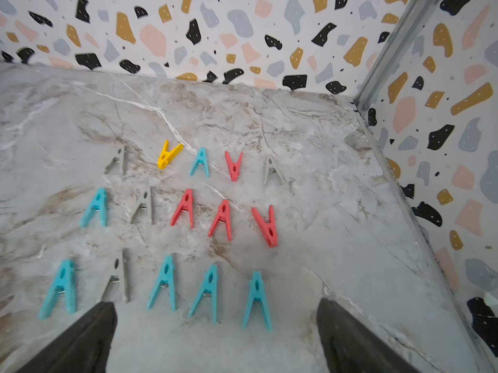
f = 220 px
Which side of the fingers is the end teal clothespin located at (210, 281) on, and how far over (cm)? Tell me briefly.
1.0 cm to the left, roughly.
Would the end teal clothespin located at (210, 281) remain out ahead of the end effector after it moves 5 cm forward?
yes
